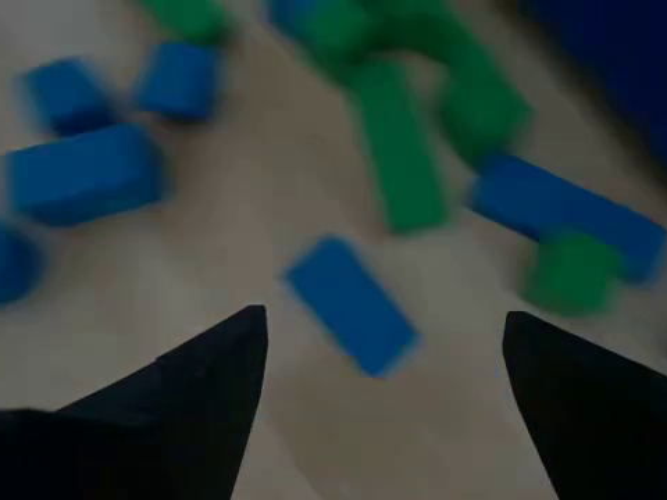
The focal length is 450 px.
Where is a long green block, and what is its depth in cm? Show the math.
Pixel: (189, 27)
Opposite edges: (159, 22), (232, 22)
Apparent size = 232 - 159 = 73 px
Actual size: about 4.0 cm
Distance = focal length * actual size / apparent size = 450 * 4.0 / 73 = 24.7 cm
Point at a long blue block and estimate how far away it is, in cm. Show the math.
Pixel: (331, 279)
Opposite edges: (308, 252), (398, 359)
Apparent size = sqrt((398 - 308)^2 + (359 - 252)^2) = 140 px
Actual size: about 6.3 cm
Distance = focal length * actual size / apparent size = 450 * 6.3 / 140 = 20.2 cm
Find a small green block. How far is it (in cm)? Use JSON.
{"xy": [578, 268], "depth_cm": 19.1}
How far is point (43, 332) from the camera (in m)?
0.213
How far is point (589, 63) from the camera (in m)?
0.217
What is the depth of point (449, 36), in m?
0.225
